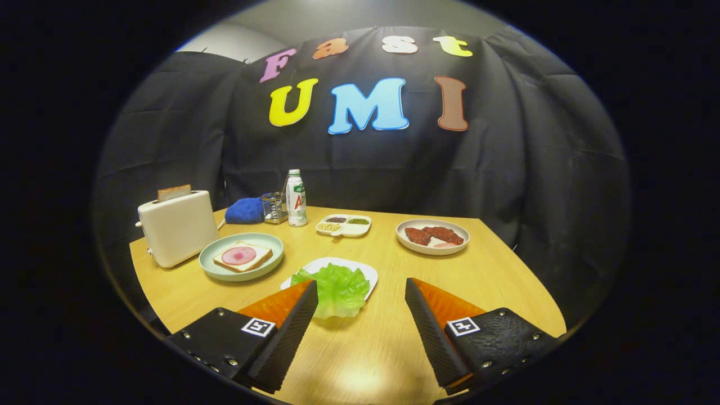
The 3D distance between point (299, 165) and point (263, 125) comes to 32.3cm.
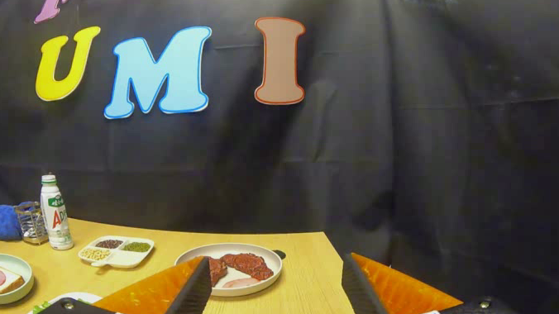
The 3D distance between point (179, 83) and point (85, 183) comes to 43.8cm.
